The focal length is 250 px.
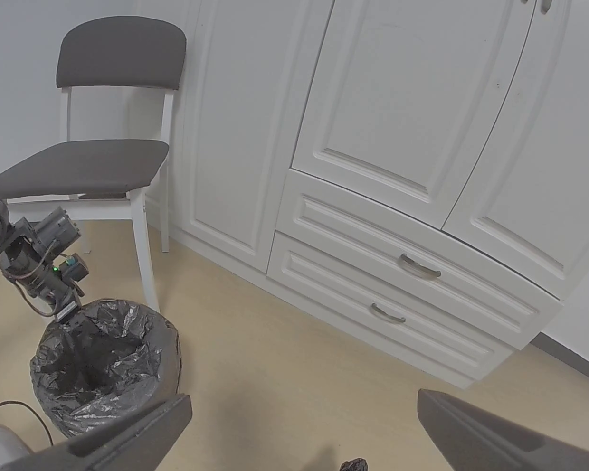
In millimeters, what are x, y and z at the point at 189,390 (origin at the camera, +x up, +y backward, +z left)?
(-369, -495, 260)

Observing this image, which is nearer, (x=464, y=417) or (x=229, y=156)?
(x=464, y=417)

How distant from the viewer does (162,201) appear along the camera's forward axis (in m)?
0.818

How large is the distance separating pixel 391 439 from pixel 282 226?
25.91 inches

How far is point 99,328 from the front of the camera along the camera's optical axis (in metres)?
0.355

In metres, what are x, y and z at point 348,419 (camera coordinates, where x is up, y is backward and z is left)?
(-0.463, -0.512, -0.141)

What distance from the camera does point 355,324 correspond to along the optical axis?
2.432ft

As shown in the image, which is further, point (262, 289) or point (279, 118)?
point (262, 289)

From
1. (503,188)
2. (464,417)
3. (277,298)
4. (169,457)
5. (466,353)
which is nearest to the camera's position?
(464,417)

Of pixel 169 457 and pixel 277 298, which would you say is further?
pixel 277 298

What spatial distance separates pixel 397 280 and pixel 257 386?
456 millimetres

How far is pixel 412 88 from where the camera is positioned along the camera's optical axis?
451mm

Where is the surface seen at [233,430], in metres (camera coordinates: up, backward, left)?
(-0.429, -0.435, 0.141)

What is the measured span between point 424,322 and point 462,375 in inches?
10.45

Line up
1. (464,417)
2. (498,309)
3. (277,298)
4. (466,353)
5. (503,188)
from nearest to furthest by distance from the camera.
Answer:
(464,417), (503,188), (498,309), (466,353), (277,298)

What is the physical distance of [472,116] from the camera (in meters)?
0.416

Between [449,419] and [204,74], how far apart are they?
2.783 feet

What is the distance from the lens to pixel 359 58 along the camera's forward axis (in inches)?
18.57

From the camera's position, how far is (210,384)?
520 mm

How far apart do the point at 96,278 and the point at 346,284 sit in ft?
2.777

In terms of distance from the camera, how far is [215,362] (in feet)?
1.901

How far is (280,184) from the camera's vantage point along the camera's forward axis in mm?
669

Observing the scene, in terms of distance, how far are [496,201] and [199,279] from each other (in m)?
0.906
